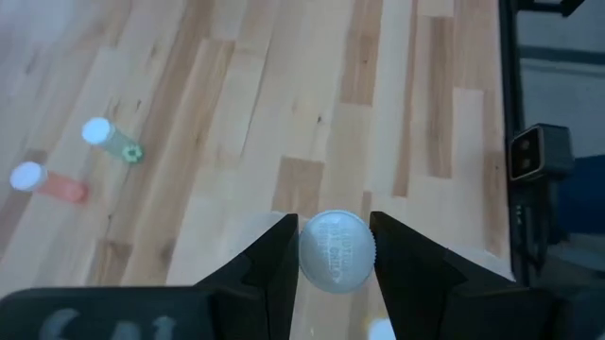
Estimate the gripper-frame move that brings the fingertips to the white round cap. Use inches.
Right: 0.0 inches; down: 0.0 inches; back: 0.5 inches
